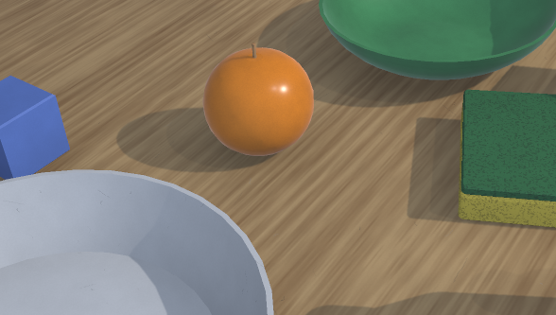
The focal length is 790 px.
(1) Can you measure the bowl at 440,13 to the surface at 158,171 in centimetres?
Solution: 29.3
(2) Estimate the distance from the camera to the surface at 192,178. [centimetres]
Solution: 52.3
(3) quick check: the bowl at 440,13 or the sponge at 520,160 closer to cam?
Solution: sponge
(4) For this image, determine the depth of the block at 12,128. [centimetres]
Solution: 50.7
(5) Guess how far the surface at 143,122 is from the lens. [centimetres]
Solution: 57.8
